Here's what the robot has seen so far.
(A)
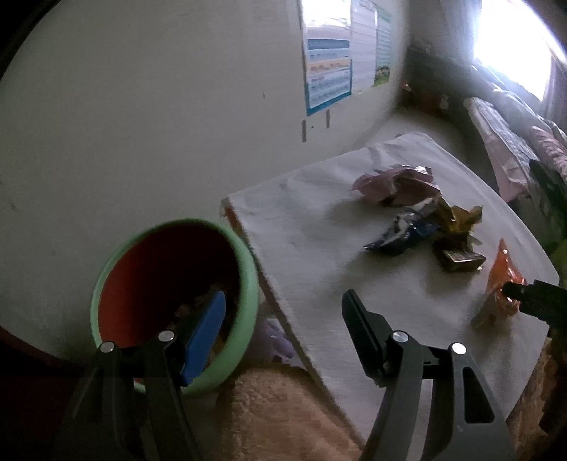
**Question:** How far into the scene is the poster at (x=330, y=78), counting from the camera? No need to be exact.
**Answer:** Around 65 cm.

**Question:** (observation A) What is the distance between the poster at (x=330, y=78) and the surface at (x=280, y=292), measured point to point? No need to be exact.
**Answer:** Around 80 cm.

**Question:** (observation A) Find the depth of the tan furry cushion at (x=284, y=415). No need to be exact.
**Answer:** Around 15 cm.

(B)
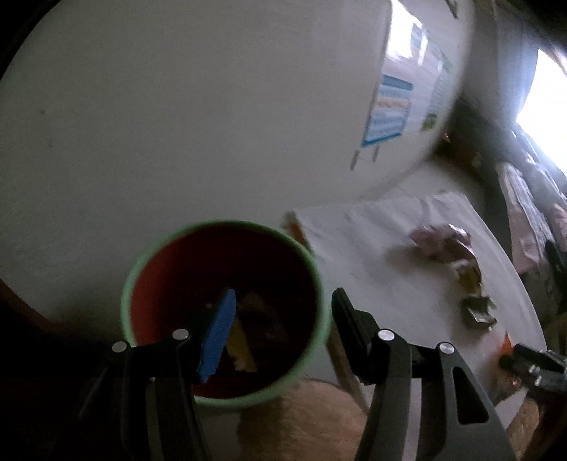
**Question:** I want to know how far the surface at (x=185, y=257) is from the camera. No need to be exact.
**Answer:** Around 30 cm.

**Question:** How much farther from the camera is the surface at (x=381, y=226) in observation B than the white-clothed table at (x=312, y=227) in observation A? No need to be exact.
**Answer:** 6 cm.

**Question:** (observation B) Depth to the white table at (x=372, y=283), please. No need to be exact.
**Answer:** Around 28 cm.

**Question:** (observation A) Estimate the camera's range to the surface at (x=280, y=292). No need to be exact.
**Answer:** Around 24 cm.

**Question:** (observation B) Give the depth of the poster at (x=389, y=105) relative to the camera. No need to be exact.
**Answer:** Around 62 cm.

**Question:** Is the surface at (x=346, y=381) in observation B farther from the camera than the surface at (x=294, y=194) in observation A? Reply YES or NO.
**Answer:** NO.

